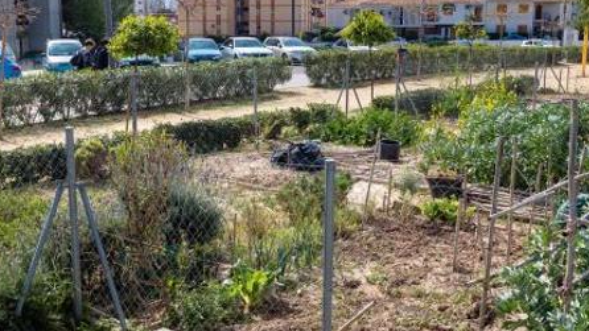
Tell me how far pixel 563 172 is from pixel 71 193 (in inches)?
255

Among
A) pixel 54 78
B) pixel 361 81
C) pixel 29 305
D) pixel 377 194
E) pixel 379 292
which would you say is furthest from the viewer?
pixel 361 81

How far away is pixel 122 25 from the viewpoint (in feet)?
60.5

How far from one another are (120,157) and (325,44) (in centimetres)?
4325

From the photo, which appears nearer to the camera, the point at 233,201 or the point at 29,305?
the point at 29,305

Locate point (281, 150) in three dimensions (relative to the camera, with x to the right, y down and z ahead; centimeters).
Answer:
(-20, -23, 1240)

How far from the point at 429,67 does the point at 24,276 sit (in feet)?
80.1

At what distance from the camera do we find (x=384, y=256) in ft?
25.0

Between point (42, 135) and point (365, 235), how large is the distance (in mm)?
9166

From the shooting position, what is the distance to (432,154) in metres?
11.0

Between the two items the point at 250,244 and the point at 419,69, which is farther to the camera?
the point at 419,69

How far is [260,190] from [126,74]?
8.78m

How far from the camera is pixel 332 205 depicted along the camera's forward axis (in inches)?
180

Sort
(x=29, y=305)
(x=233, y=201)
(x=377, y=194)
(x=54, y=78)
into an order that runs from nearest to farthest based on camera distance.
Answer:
1. (x=29, y=305)
2. (x=233, y=201)
3. (x=377, y=194)
4. (x=54, y=78)

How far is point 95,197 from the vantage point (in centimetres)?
739

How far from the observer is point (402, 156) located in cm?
1329

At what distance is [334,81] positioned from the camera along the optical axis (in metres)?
25.9

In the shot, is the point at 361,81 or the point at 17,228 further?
the point at 361,81

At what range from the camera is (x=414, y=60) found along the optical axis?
1101 inches

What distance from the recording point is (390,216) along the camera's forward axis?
352 inches

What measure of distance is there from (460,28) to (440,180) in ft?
91.7

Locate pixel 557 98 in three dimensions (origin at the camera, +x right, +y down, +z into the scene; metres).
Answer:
(7.09, -1.80, 21.53)

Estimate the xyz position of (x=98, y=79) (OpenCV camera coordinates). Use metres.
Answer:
(-4.42, -1.93, 17.47)
